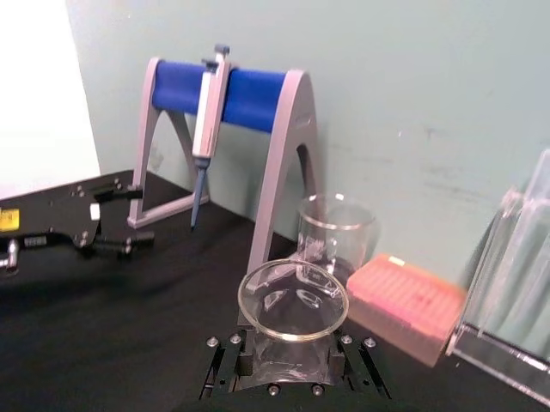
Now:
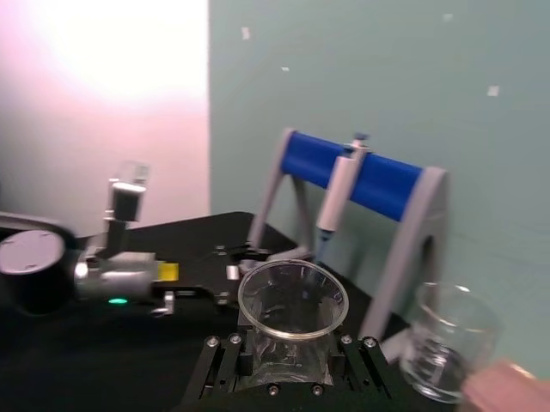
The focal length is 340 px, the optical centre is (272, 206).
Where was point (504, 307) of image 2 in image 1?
[379, 208]
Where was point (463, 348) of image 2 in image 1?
[344, 248]
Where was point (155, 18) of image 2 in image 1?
out of view
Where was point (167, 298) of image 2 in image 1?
[9, 250]
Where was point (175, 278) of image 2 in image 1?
[16, 226]
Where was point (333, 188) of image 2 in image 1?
[201, 109]
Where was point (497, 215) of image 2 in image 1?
[364, 119]
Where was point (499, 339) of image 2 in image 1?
[379, 239]
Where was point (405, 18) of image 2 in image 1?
out of view
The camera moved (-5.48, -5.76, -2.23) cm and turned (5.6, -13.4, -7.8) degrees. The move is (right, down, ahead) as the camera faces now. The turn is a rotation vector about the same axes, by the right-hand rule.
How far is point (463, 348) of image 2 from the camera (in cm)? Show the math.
In image 1: (344, 248)
Lens distortion: small
Without the rotation = (344, 248) rotated by (-5.6, 13.4, 7.8) degrees = (426, 303)
Parallax in y = 303 - 348 = -45 px
Pixels from centre = 303 - 206 = 97 px
Depth = (focal length × move down - pixels from centre × move ahead) / parallax = (340 × (-5.76) - 97 × (-2.23)) / (-45) = (-1958.4 - (-216.31)) / (-45) = -1742.09 / (-45) = 38.7 cm
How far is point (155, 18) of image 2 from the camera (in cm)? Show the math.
In image 1: out of view, so can't triangulate
Depth ≈ 90.2 cm
